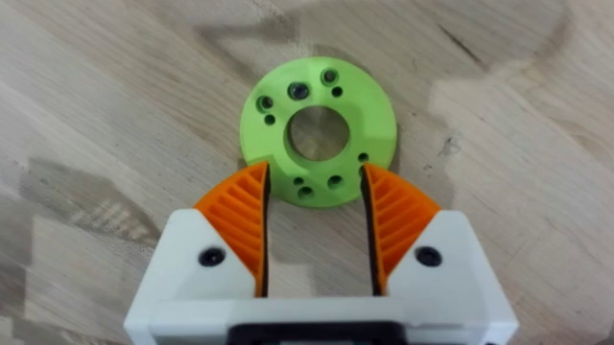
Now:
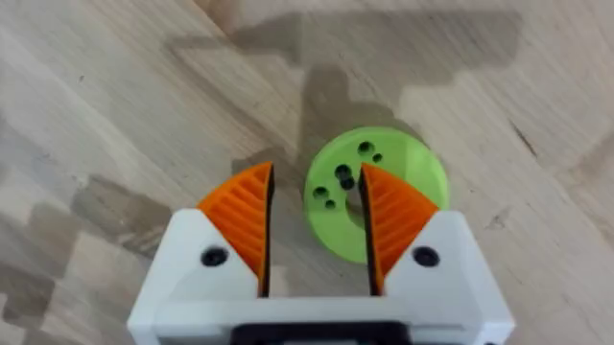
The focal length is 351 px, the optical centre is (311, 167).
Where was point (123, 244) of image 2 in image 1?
[77, 224]
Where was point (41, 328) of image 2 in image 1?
[25, 316]
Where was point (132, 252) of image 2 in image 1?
[87, 230]
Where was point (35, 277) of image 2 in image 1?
[6, 267]
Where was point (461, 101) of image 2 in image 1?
[379, 13]
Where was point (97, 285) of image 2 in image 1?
[63, 267]
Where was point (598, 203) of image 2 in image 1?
[565, 105]
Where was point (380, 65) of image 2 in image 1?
out of view
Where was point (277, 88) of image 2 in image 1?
[182, 36]
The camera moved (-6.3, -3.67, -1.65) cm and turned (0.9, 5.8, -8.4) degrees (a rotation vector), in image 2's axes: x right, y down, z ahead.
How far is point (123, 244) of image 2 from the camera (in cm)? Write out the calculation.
In image 1: (77, 224)
Lens distortion: small
Corrected for the turn = (77, 224) rotated by (-0.9, -5.8, 8.4) degrees = (14, 194)
Parallax in x = 14 - 123 = -109 px
Pixels from centre = 14 - 311 = -297 px
Depth = (focal length * move right - pixels from centre * move ahead) / parallax = (351 * (-6.3) - (-297) * (-1.65)) / (-109) = (-2211.3 - 490.05) / (-109) = -2701.35 / (-109) = 24.8 cm
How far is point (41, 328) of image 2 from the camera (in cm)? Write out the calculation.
In image 1: (25, 316)
Lens distortion: small
Corrected for the turn = (25, 316) rotated by (-0.9, -5.8, 8.4) degrees = (-64, 287)
Parallax in x = -64 - 41 = -105 px
Pixels from centre = -64 - 311 = -375 px
Depth = (focal length * move right - pixels from centre * move ahead) / parallax = (351 * (-6.3) - (-375) * (-1.65)) / (-105) = (-2211.3 - 618.75) / (-105) = -2830.05 / (-105) = 27.0 cm
